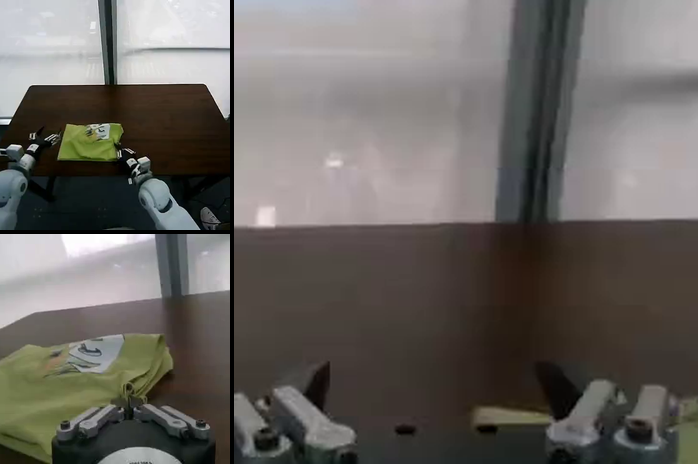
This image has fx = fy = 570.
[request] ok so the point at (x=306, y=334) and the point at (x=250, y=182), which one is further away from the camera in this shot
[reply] point at (x=250, y=182)
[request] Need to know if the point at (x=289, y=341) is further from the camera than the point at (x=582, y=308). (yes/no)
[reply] No
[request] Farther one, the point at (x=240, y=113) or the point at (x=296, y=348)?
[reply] point at (x=240, y=113)
